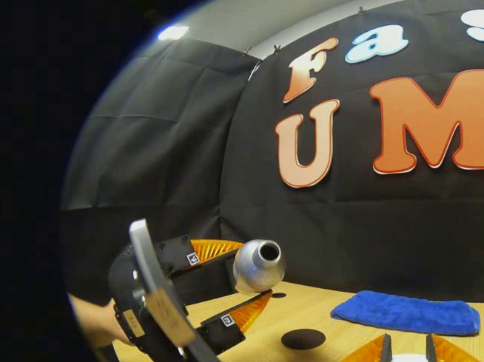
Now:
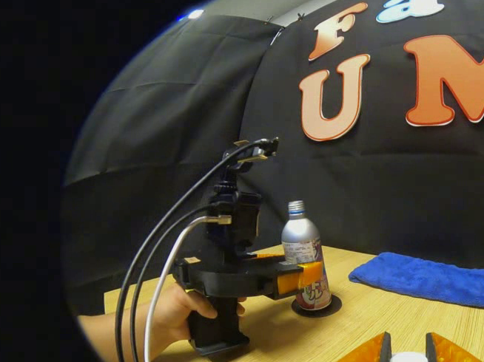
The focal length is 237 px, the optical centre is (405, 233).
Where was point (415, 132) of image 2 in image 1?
[382, 179]
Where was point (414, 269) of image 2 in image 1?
[389, 305]
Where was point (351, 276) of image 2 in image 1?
[333, 314]
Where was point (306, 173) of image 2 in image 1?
[286, 219]
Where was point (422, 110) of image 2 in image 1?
[388, 158]
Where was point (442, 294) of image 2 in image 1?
[414, 325]
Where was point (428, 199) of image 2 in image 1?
[397, 240]
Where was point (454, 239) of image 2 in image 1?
[424, 275]
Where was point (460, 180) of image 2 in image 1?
[425, 222]
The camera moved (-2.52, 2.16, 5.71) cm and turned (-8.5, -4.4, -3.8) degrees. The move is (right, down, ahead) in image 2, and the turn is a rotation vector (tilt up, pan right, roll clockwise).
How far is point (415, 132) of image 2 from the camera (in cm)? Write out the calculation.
In image 1: (382, 179)
Lens distortion: too large to triangulate
Depth ~ 51.3 cm
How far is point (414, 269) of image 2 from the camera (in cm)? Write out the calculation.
In image 1: (389, 305)
Lens distortion: too large to triangulate
Depth ~ 51.5 cm
